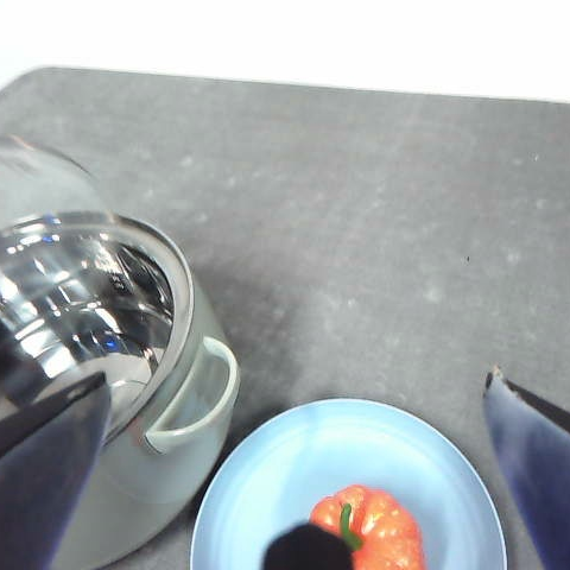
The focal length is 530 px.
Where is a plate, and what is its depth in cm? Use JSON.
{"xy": [325, 445], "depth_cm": 40.4}
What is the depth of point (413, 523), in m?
0.318
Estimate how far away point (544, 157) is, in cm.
59.0
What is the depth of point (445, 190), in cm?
57.9
